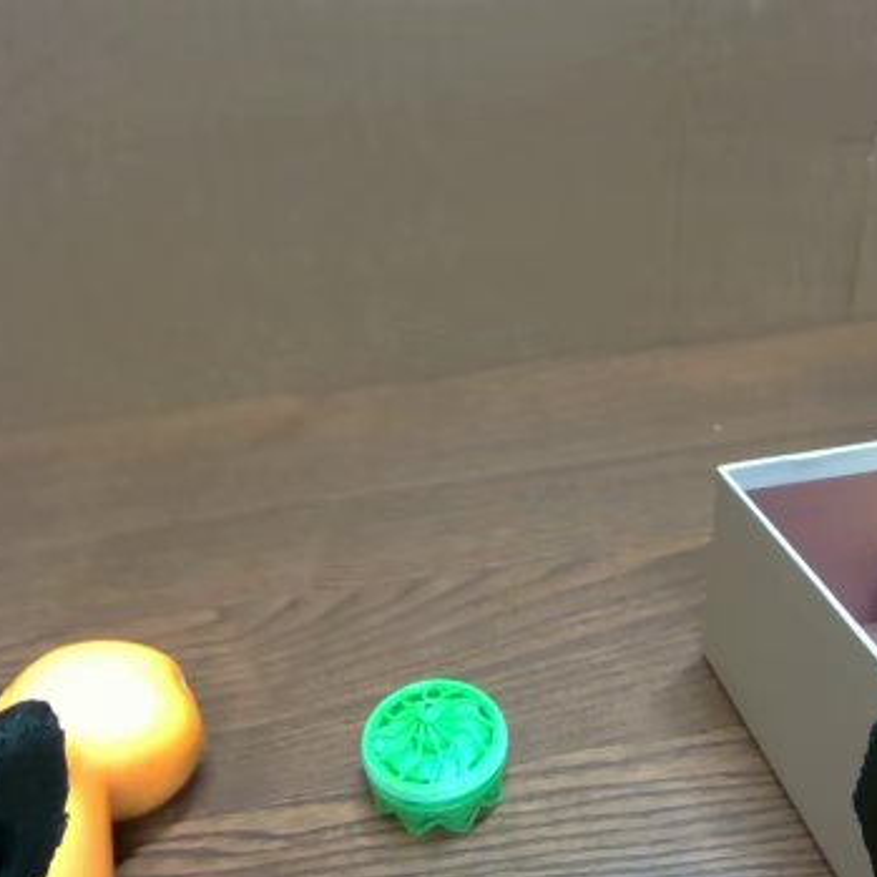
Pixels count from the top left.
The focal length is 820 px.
Operator: check: width of the round green plastic spoked toy < 3 cm?
A. No
B. Yes
Robot: A
Operator: What's the camera depth reading for the round green plastic spoked toy?
A. 14 cm
B. 29 cm
Robot: B
